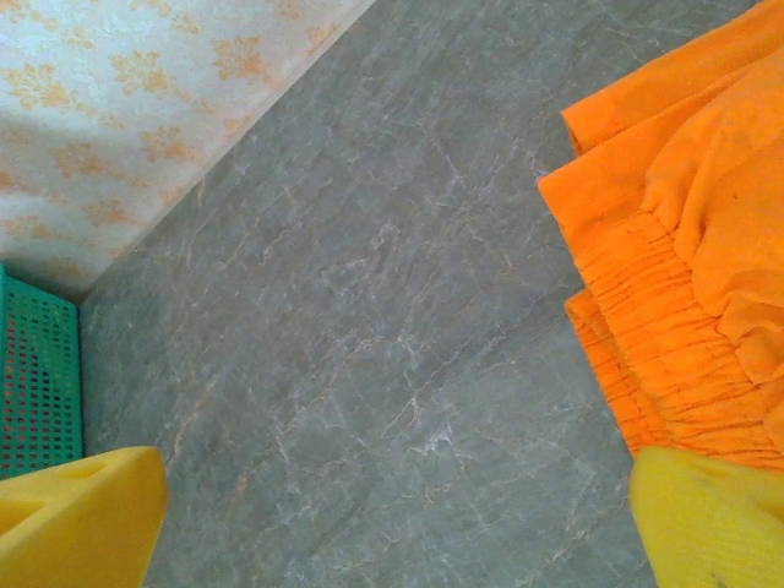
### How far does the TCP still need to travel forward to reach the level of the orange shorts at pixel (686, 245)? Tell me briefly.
It's 11.8 centimetres.

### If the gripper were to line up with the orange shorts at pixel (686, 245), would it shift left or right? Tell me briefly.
From what I can see, right.

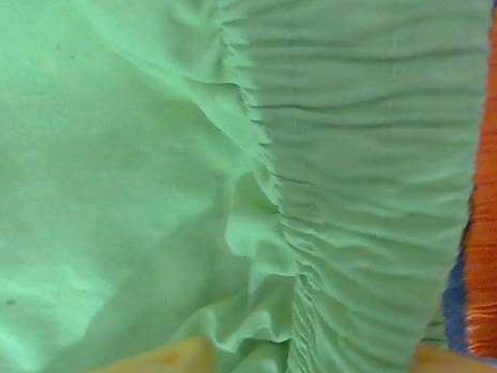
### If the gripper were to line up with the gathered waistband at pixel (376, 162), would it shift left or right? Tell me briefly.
From what I can see, right.

